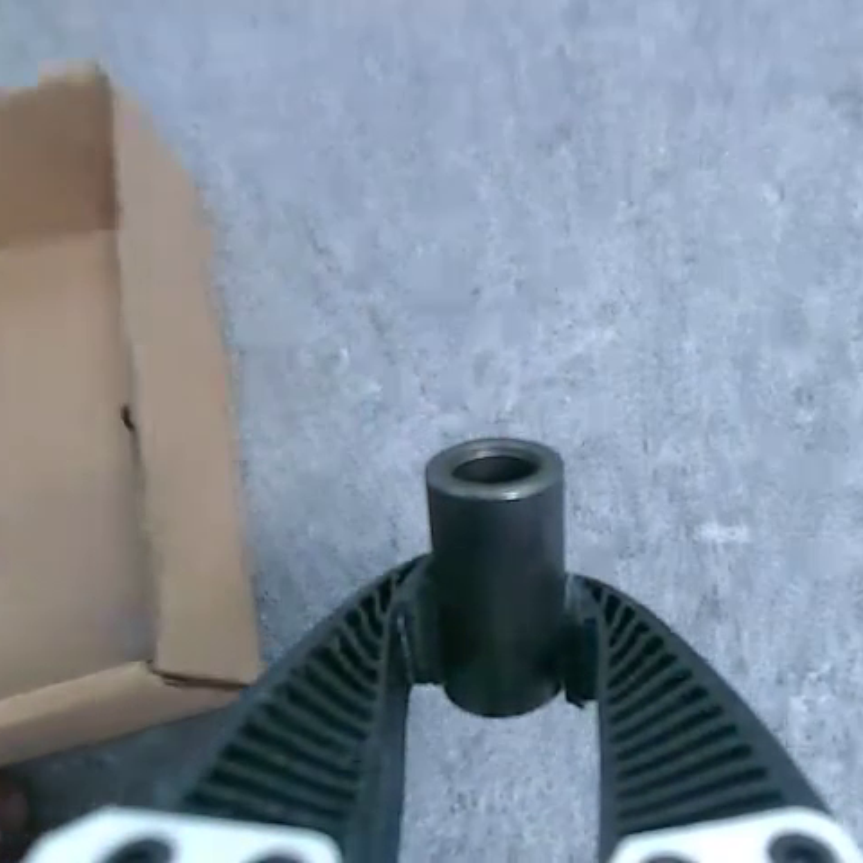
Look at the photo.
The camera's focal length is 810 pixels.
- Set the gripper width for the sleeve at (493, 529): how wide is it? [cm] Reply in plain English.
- A gripper closing on the sleeve at (493, 529) needs an opening of about 1.9 centimeters.
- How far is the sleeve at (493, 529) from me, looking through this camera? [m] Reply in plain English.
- The distance between the lens and the sleeve at (493, 529) is 0.108 meters.
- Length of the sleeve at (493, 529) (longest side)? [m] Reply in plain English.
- The estimated length of the sleeve at (493, 529) is 0.040 meters.
